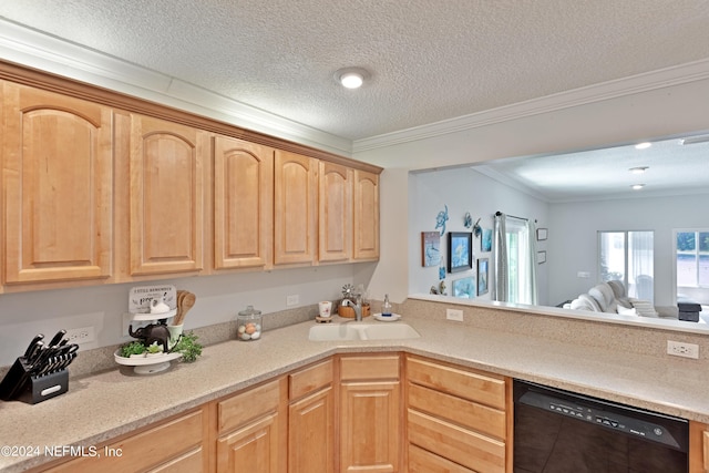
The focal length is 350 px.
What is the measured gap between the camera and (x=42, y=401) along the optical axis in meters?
1.32

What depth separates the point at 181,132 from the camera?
167 cm

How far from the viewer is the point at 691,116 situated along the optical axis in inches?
68.7

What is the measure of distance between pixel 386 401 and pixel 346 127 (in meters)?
1.98

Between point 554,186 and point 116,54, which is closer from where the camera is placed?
point 116,54

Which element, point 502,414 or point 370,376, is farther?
point 370,376

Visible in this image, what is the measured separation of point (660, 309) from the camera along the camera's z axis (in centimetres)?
590

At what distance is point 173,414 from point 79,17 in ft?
5.23

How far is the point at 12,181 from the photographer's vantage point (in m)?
1.21

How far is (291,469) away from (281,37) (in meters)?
2.08

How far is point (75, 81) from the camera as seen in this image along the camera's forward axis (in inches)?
52.4

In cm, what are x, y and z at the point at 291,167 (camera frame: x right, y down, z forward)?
(-40, -44, 221)

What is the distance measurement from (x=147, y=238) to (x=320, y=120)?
1.49 m

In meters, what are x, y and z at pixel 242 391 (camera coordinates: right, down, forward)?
(-0.51, 0.71, 1.58)

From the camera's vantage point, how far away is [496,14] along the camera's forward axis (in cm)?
135

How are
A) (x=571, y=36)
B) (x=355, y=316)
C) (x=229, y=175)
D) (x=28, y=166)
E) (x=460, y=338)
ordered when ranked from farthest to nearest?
(x=355, y=316), (x=460, y=338), (x=229, y=175), (x=571, y=36), (x=28, y=166)

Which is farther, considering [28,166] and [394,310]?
[394,310]

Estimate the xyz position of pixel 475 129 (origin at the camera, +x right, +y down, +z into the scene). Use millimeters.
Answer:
(857, -759, 2449)

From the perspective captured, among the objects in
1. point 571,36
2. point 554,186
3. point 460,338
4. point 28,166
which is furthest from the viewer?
point 554,186

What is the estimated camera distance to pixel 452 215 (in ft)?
11.8

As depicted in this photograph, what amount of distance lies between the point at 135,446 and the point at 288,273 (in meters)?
1.47

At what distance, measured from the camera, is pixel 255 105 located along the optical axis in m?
2.25

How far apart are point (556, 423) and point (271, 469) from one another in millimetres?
1364
